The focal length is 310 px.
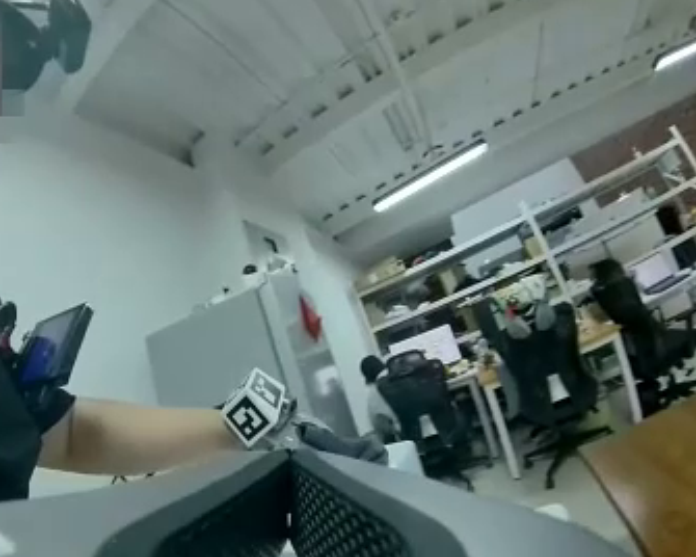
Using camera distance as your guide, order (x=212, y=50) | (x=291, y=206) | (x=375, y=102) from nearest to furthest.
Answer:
(x=212, y=50), (x=375, y=102), (x=291, y=206)

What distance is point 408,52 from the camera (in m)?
1.925

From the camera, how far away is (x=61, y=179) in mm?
979

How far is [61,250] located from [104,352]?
42.6 centimetres

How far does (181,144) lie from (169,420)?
6.766 feet

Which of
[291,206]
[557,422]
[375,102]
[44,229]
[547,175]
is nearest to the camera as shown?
[44,229]

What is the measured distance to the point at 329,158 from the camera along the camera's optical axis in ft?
8.895

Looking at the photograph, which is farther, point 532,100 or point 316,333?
point 532,100

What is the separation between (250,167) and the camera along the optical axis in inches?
83.75

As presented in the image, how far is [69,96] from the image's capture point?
1033 mm

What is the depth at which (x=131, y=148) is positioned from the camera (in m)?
1.441

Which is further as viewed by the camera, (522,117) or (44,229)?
(522,117)

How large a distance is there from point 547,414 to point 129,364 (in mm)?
2140

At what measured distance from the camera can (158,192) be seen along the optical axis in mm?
1501

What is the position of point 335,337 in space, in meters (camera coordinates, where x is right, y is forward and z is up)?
(-0.099, 2.613, -0.496)

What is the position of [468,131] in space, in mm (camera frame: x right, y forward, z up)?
(1261, 3098, 1507)

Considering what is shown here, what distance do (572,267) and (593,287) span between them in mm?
1082

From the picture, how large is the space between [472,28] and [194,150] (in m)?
2.044

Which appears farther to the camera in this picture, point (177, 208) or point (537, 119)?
point (537, 119)

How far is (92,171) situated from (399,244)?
11.279ft

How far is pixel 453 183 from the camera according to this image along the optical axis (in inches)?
135.56

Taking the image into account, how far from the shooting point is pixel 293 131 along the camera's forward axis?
2.237 meters

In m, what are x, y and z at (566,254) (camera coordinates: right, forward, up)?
(2.226, 2.976, 0.267)
